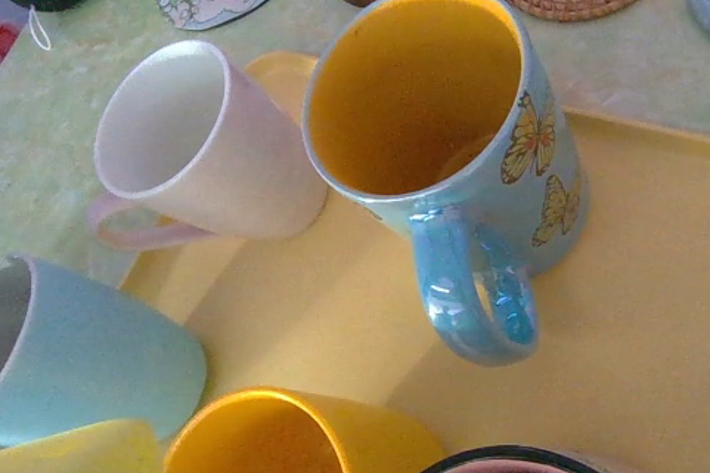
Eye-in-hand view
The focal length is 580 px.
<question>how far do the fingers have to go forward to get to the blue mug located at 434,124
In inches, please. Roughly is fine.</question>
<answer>approximately 8 inches</answer>
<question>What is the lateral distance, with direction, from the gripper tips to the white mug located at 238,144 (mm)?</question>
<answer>left 89 millimetres</answer>
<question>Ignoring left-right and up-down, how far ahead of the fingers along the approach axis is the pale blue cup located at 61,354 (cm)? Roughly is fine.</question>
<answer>approximately 12 centimetres</answer>
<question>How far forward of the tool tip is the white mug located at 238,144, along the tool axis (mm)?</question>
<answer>approximately 177 millimetres</answer>
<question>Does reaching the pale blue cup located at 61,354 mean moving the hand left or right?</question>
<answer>left</answer>
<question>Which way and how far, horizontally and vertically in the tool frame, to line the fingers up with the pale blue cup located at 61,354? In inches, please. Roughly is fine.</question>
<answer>left 6 inches and down 3 inches</answer>
